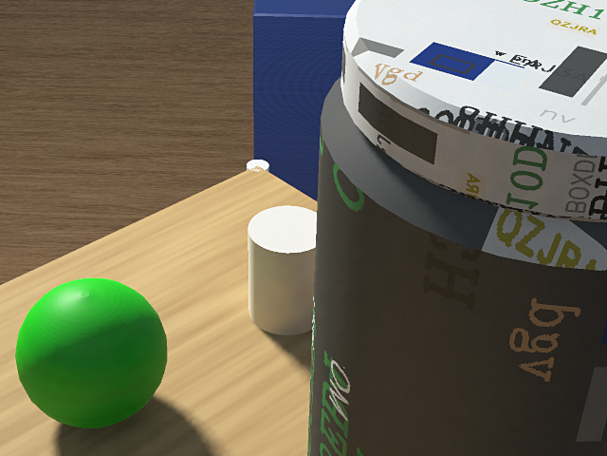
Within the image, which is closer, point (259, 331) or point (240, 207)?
point (259, 331)

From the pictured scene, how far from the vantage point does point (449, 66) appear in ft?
0.550

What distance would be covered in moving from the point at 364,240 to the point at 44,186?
9.561 ft

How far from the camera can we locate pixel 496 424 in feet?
0.589

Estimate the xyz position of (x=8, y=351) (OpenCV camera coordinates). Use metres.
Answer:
(-0.087, 0.037, 0.306)

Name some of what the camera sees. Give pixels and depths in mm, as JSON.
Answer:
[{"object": "ball", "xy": [91, 352], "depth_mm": 258}]

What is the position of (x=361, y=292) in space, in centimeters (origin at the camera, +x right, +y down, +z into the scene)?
(1.0, 1.1, 18.4)

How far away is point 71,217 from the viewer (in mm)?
2870

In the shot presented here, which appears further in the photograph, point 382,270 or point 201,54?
point 201,54

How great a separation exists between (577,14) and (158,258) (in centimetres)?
19.2

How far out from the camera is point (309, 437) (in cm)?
23.7

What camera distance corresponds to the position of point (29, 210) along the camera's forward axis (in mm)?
2891

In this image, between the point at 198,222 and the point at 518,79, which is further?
the point at 198,222

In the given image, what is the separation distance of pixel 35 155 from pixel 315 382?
302.7 cm

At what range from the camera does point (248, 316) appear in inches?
12.67

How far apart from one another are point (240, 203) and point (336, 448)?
0.170 meters

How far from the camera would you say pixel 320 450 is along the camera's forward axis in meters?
0.224

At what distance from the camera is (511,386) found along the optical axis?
174 millimetres
